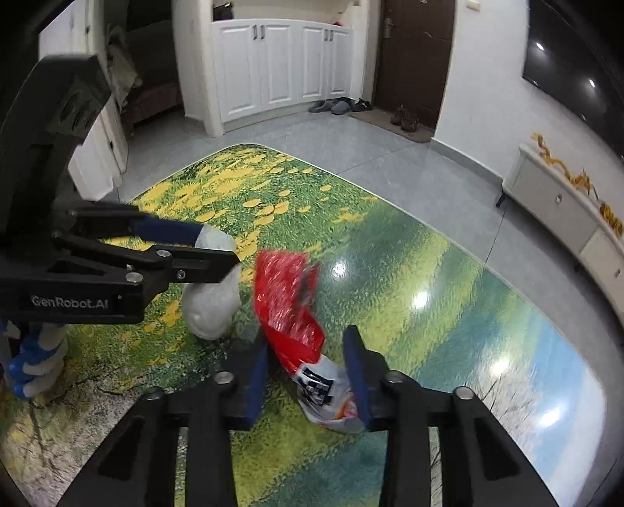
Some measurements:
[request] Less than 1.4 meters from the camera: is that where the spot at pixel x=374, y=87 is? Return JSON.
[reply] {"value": false}
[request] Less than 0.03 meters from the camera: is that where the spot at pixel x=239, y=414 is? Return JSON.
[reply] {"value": false}
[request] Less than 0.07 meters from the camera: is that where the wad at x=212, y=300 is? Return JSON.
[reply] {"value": false}
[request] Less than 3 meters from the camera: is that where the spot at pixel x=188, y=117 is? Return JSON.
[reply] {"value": true}
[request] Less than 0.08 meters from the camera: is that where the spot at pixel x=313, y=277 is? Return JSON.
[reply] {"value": false}
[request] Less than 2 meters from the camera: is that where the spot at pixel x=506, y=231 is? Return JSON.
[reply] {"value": true}
